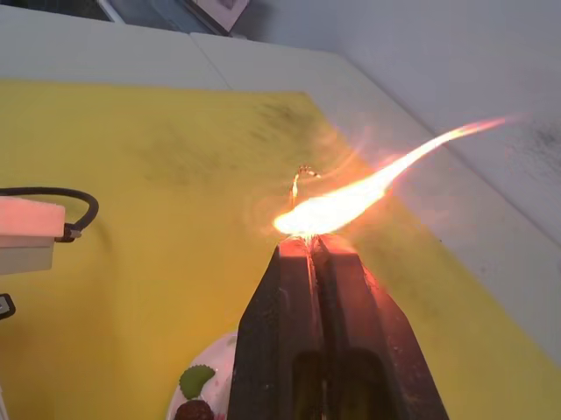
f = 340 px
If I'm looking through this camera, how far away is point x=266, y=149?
15.5 in

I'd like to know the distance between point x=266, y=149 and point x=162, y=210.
6.2 in

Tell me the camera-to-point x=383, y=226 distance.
14.5 in

